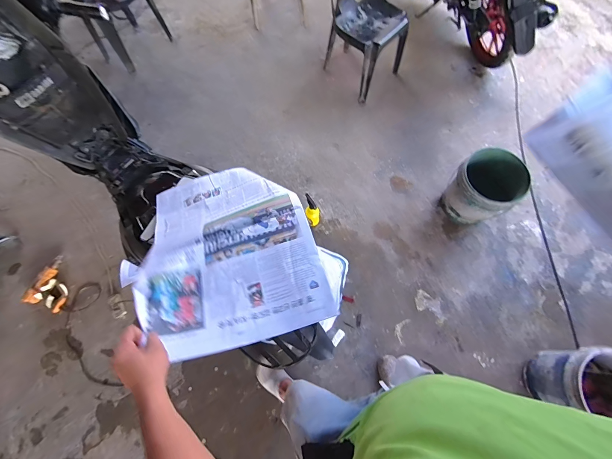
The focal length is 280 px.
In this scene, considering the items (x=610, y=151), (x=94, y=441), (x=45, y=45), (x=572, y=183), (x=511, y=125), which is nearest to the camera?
(x=610, y=151)

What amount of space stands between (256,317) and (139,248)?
1.656 ft

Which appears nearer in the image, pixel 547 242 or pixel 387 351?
pixel 387 351

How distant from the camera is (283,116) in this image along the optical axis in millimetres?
1985

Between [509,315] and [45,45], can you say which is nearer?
[45,45]

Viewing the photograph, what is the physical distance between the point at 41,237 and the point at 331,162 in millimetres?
1847

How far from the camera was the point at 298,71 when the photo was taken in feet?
6.860

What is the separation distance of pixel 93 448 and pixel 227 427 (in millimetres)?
613

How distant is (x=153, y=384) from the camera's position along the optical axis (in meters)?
0.437

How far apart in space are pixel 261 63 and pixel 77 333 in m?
2.104

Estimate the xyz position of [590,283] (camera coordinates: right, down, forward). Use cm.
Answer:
(155.7, 29.4, 154.5)

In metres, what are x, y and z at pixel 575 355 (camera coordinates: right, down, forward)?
(1.072, 0.502, 1.125)

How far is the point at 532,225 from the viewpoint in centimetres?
164.0

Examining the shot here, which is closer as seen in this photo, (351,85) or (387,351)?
(387,351)

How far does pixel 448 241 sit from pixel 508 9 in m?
1.398

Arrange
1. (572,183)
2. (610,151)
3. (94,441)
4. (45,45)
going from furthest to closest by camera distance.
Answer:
1. (94,441)
2. (45,45)
3. (572,183)
4. (610,151)

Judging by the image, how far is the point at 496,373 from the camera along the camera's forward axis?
4.459 ft

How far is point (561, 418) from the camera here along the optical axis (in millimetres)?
266

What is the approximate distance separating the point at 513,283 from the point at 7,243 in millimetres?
2930

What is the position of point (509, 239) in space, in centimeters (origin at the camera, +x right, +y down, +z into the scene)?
(115.4, 5.4, 159.9)

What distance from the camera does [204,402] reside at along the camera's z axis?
1357 millimetres

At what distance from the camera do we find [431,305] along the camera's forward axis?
1474 mm

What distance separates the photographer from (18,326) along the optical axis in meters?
1.455
